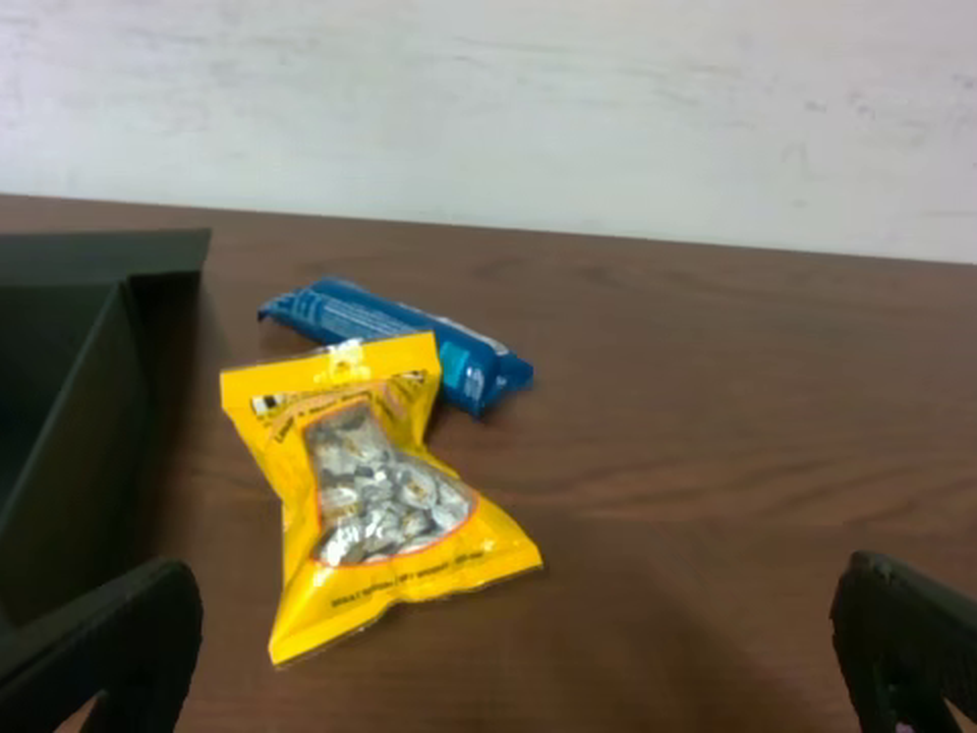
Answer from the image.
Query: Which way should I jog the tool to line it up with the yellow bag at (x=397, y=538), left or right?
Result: I'd say left.
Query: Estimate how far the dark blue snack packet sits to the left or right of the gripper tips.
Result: Looks like 110 millimetres left.
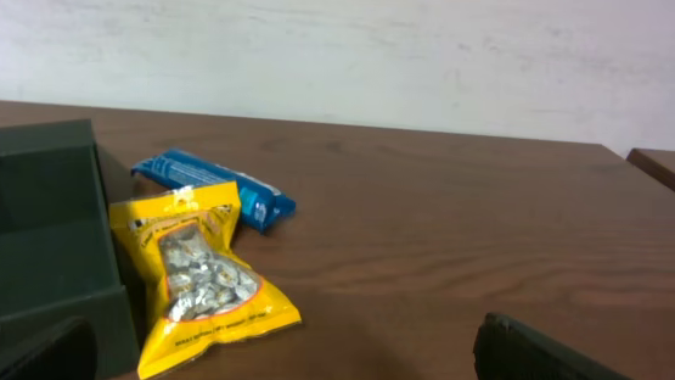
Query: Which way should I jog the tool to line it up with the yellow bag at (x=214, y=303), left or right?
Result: I'd say left.
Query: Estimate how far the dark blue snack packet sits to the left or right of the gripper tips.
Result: Looks like 110 millimetres left.
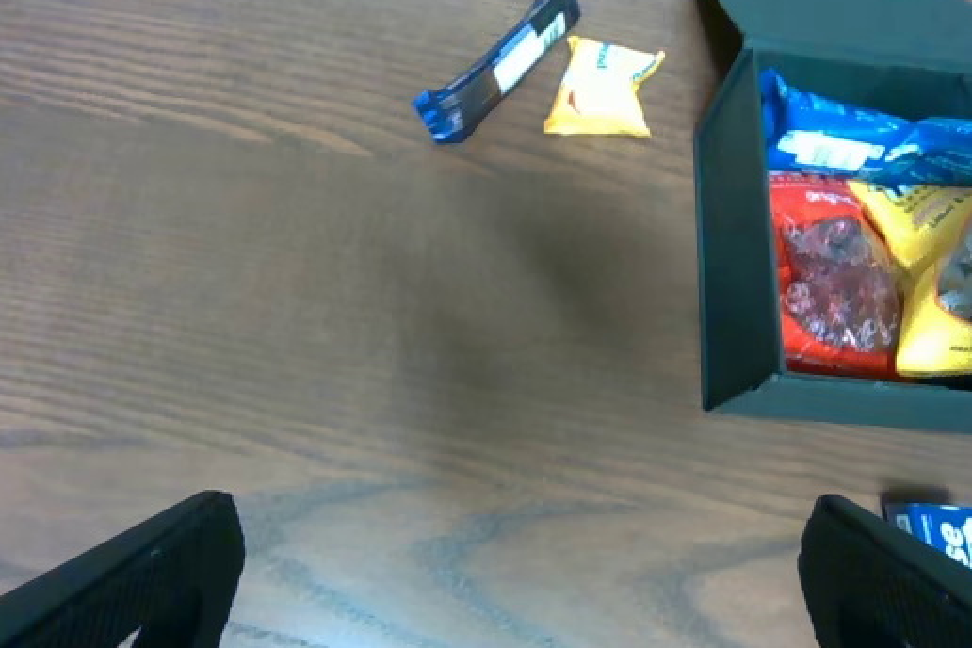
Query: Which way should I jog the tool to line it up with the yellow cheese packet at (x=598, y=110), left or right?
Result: I'd say right.
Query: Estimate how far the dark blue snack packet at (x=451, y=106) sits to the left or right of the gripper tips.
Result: Looks like 38 millimetres left.
